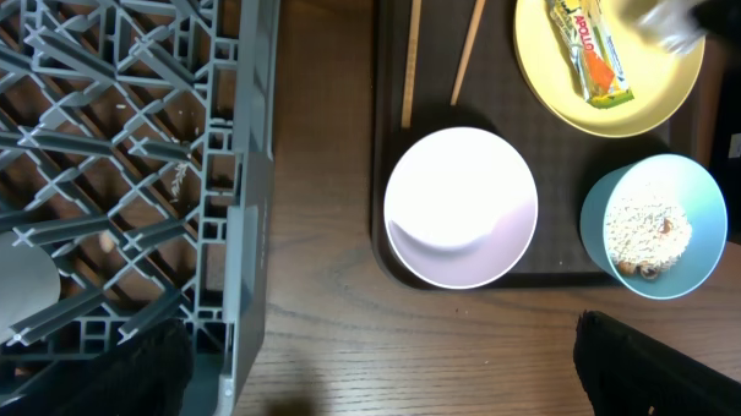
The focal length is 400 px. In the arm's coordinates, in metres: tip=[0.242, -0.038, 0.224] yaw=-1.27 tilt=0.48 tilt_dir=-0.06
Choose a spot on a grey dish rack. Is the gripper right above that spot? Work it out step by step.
Grey dish rack: at (50, 48)
Where the gripper would land: (322, 235)
Offset right in the image ≈ -0.151 m
Offset up in the image ≈ 0.112 m
Image right, in the arm's axes = (cos(yaw), sin(yaw)) = (cos(-1.27), sin(-1.27)) = (0.296, -0.955)
Image up, in the arm's axes = (-sin(yaw), cos(yaw)) = (0.955, 0.296)
Move = offset right × image right + offset up × image up = -0.151 × (0.296, -0.955) + 0.112 × (0.955, 0.296) = (0.062, 0.177) m
Goal = tip + move = (0.242, -0.038) + (0.062, 0.177) = (0.304, 0.139) m
Distance to move = √(0.062² + 0.177²) = 0.188 m
Lined up (within 0.02 m)? 0.188 ≥ 0.02, so no
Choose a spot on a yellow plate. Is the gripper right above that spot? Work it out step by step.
Yellow plate: at (660, 72)
Where the gripper would land: (322, 235)
Offset right in the image ≈ 0.306 m
Offset up in the image ≈ 0.149 m
Image right, in the arm's axes = (cos(yaw), sin(yaw)) = (cos(-1.27), sin(-1.27)) = (0.296, -0.955)
Image up, in the arm's axes = (-sin(yaw), cos(yaw)) = (0.955, 0.296)
Move = offset right × image right + offset up × image up = 0.306 × (0.296, -0.955) + 0.149 × (0.955, 0.296) = (0.233, -0.248) m
Goal = tip + move = (0.242, -0.038) + (0.233, -0.248) = (0.475, -0.286) m
Distance to move = √(0.233² + (-0.248)²) = 0.340 m
Lined up (within 0.02 m)? 0.340 ≥ 0.02, so no
